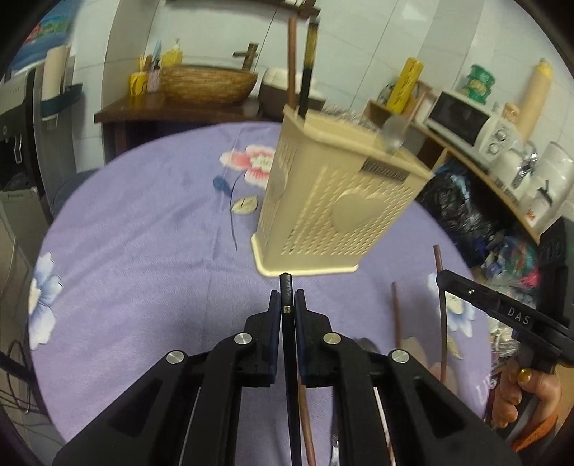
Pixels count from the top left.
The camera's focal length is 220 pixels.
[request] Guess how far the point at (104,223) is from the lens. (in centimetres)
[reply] 19.8 cm
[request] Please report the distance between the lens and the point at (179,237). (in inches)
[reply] 8.9 in
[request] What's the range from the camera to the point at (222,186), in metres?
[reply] 0.310 m
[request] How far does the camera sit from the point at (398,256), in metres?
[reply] 0.332 m
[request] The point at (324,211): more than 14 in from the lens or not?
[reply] no
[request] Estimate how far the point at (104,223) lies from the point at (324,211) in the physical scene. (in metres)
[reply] 0.252 m
